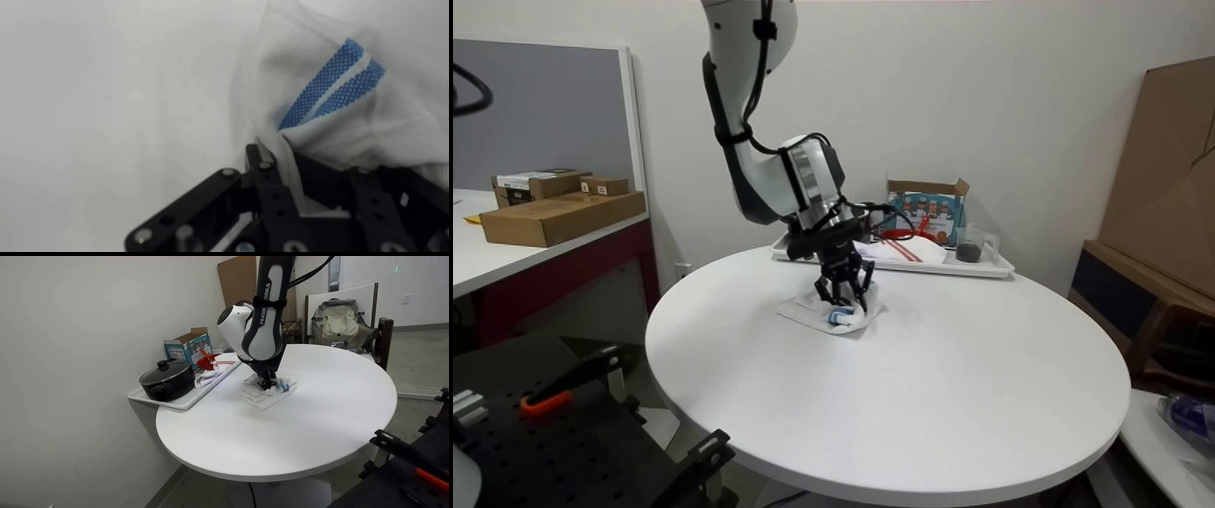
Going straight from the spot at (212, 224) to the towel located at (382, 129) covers 10 cm.
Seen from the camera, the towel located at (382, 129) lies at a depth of 13 cm.
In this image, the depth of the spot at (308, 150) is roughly 15 cm.
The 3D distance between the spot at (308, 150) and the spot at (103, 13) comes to 22 cm.
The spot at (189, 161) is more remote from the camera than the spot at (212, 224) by 11 cm.
